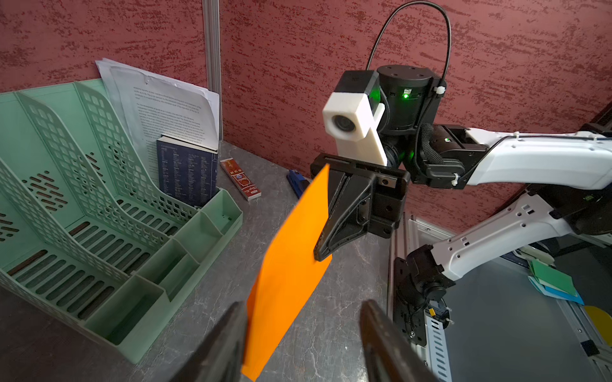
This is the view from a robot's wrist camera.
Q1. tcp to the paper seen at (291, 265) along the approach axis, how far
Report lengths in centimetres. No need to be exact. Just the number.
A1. 5

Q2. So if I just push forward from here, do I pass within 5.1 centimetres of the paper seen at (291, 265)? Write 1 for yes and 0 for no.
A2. 1

